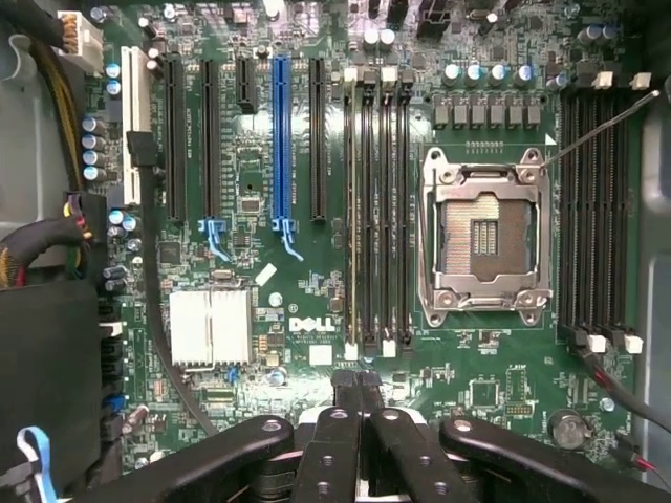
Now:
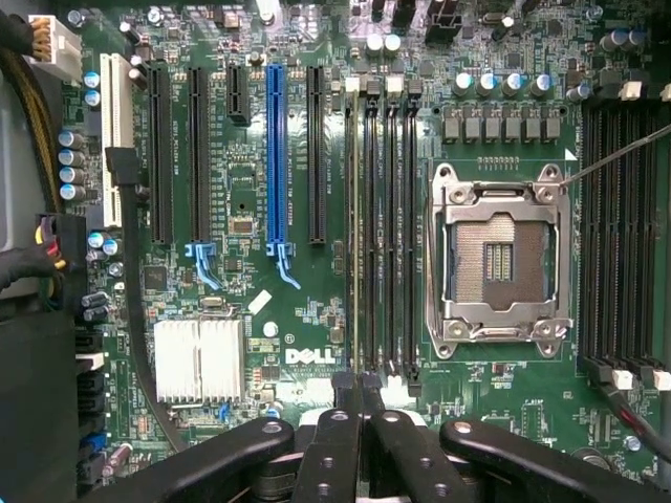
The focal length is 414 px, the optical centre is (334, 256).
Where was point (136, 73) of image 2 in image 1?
[154, 65]
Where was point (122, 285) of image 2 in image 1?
[139, 259]
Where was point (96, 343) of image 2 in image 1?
[116, 312]
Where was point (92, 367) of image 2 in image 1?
[112, 334]
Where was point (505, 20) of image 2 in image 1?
[490, 16]
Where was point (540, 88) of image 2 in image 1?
[522, 78]
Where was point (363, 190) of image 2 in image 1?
[360, 171]
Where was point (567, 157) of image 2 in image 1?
[547, 142]
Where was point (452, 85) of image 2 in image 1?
[442, 76]
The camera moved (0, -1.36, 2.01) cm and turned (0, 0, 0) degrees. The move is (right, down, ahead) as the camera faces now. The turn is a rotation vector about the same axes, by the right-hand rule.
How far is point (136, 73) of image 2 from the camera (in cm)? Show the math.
Match in image 1: (154, 65)
Lens distortion: small
Without the rotation = (154, 65) rotated by (0, 0, 0) degrees = (154, 65)
Disparity in x = 154 - 136 = 18 px
Pixels from centre = 154 - 334 = -180 px
Depth = (focal length * move right - pixels from centre * move ahead) / disparity = (414 * 0 - (-180) * 2.01) / 18 = (0 - (-361.8)) / 18 = 361.8 / 18 = 20.1 cm
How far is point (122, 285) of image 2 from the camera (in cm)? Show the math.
Match in image 1: (139, 259)
Lens distortion: small
Without the rotation = (139, 259) rotated by (0, 0, 0) degrees = (139, 259)
Disparity in y = 259 - 285 = -26 px
Pixels from centre = 259 - 256 = 3 px
Depth = (focal length * move down - pixels from centre * move ahead) / disparity = (414 * (-1.36) - 3 * 2.01) / (-26) = (-563.04 - 6.03) / (-26) = -569.07 / (-26) = 21.9 cm
